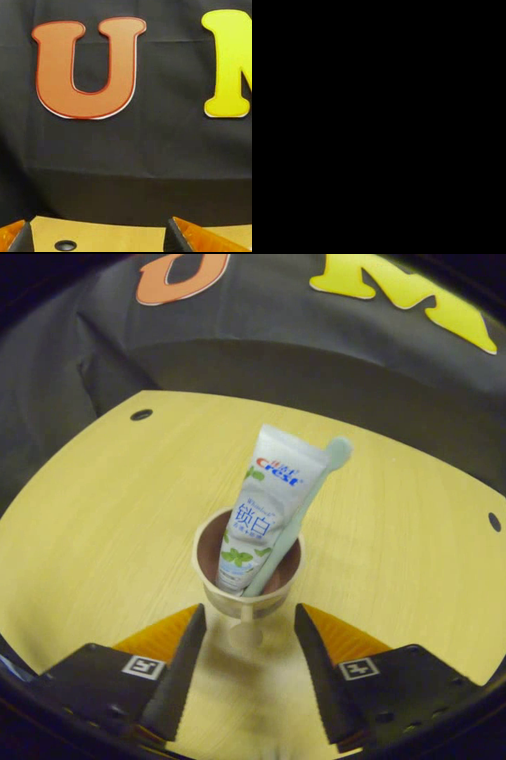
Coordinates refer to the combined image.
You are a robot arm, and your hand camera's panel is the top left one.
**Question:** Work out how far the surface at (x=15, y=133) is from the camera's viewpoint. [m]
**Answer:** 0.698

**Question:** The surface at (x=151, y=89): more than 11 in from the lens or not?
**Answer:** Yes.

